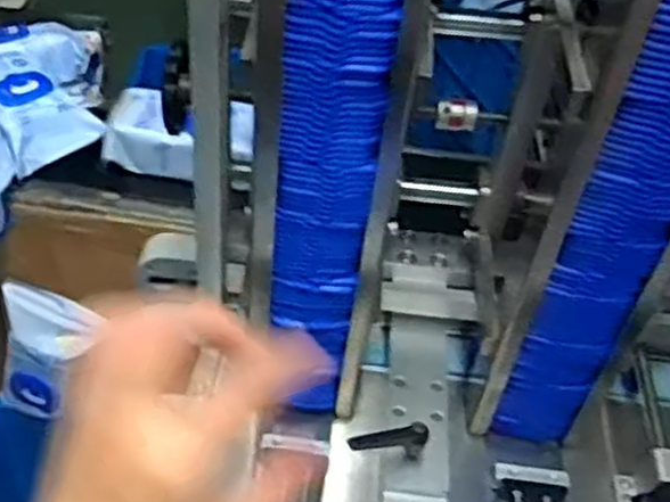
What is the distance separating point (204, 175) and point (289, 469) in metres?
0.26

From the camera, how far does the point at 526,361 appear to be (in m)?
0.68

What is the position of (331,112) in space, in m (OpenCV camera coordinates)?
(-0.005, -0.085, 0.543)

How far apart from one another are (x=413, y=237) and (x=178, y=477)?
57.4cm

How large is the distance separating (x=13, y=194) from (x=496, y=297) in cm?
66.1

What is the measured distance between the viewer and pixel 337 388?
0.73 metres

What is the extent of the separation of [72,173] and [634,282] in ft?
2.51

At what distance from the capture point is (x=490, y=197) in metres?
0.77

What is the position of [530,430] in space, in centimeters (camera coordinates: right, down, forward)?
(16.6, 15.8, 74.0)

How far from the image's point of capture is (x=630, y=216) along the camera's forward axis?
0.58 meters

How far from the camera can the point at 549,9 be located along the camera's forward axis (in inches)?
24.83

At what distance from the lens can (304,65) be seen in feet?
1.72

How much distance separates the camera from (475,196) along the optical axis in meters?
0.77

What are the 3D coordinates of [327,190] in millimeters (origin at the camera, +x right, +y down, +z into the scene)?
(-8, -39, 580)

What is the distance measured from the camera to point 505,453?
0.75 meters

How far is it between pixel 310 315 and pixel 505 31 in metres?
0.26

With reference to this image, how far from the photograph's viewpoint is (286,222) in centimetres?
60.3
